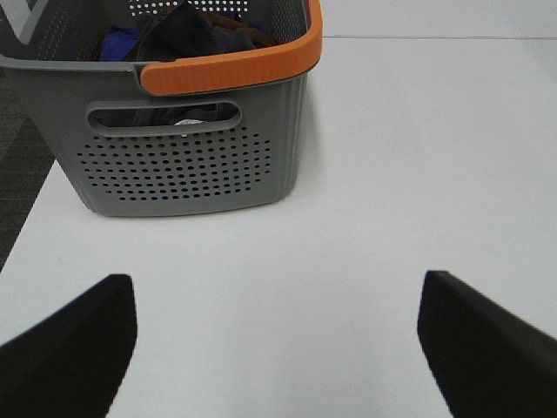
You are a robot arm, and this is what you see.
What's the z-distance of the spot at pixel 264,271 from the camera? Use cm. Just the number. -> 41.6
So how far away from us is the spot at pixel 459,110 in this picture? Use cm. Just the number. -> 58.3
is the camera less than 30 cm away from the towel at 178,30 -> no
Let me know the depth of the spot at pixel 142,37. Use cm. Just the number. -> 49.8
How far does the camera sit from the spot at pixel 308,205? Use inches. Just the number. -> 18.6
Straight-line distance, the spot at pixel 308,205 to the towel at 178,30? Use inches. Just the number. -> 9.9
